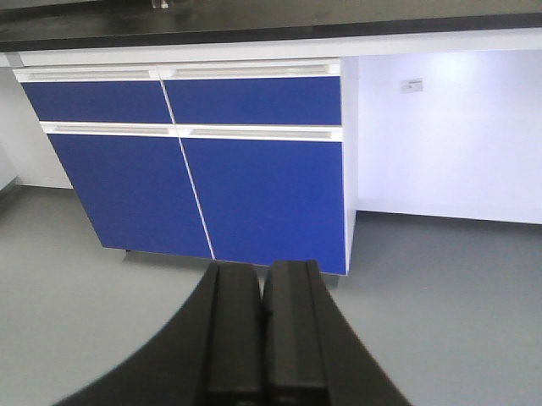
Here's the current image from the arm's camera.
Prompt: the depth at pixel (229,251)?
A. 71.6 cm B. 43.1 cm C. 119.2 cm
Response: C

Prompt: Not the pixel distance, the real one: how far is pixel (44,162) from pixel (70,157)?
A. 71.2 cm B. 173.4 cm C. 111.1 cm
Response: A

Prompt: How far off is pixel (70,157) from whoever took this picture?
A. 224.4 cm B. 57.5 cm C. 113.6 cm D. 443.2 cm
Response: C

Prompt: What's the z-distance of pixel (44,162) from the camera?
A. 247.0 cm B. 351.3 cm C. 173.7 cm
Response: C

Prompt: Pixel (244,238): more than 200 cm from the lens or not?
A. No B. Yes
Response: A

